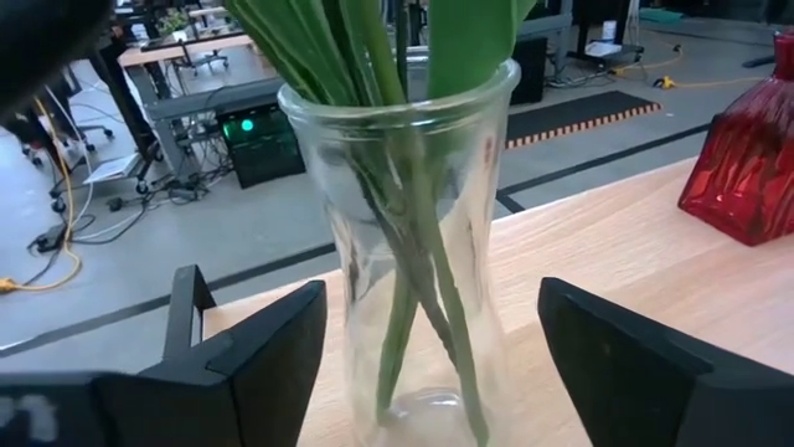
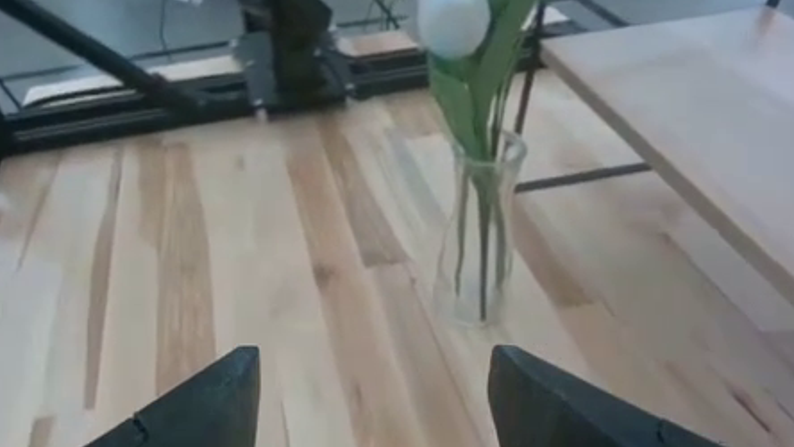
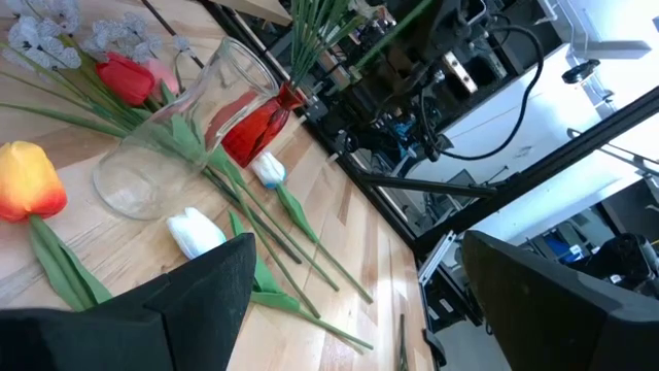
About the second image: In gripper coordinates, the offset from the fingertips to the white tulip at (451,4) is 47 mm right, 75 mm up and 185 mm forward.
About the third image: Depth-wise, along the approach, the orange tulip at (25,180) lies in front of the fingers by 70 mm.
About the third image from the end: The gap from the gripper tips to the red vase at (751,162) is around 237 mm.
